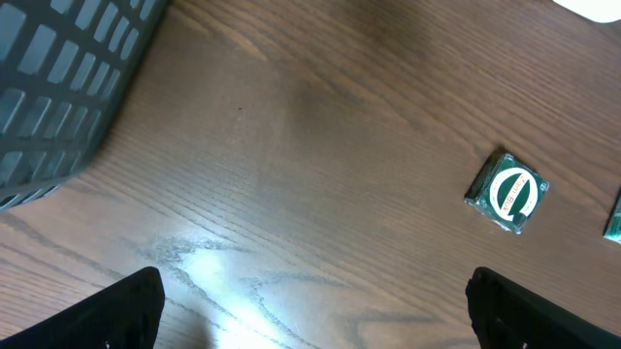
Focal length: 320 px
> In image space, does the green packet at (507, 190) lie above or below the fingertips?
Above.
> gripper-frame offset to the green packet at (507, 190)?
Right: 204 millimeters, then down: 85 millimeters, then forward: 216 millimeters.
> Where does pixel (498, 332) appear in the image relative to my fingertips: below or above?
Below.
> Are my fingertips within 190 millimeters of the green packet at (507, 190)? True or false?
False.
